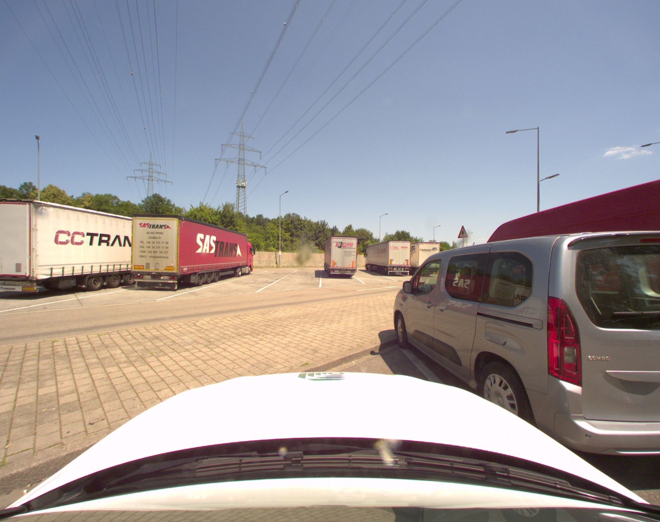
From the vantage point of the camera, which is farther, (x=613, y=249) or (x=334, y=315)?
(x=334, y=315)

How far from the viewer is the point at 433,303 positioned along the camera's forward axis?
3.94 metres

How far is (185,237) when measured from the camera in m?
15.4

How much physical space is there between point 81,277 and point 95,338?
37.8ft

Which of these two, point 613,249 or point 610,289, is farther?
point 613,249

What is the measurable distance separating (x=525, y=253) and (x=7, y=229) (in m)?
16.9

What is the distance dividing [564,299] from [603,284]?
34 centimetres

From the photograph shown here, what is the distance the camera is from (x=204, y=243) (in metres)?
17.9

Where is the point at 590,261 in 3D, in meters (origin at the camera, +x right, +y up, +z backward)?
(2.02, -0.01, -2.32)

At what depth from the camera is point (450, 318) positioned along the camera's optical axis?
3396 mm

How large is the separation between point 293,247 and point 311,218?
876 centimetres

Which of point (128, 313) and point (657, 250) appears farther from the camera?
point (128, 313)

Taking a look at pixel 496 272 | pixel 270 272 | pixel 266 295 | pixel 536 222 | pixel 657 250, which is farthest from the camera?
pixel 270 272

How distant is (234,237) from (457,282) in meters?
22.7

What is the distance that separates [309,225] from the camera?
200ft

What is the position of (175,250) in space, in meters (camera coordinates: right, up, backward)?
(-8.07, 0.53, -14.39)

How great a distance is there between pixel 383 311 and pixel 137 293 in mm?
12588

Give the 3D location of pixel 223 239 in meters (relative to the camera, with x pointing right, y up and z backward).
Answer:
(-8.21, 1.64, -21.38)

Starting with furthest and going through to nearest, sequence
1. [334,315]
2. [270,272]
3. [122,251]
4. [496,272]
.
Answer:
1. [270,272]
2. [122,251]
3. [334,315]
4. [496,272]

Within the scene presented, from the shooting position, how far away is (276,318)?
721cm

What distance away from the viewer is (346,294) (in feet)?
46.2

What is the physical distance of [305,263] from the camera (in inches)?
2084

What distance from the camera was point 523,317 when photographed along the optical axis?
230 centimetres
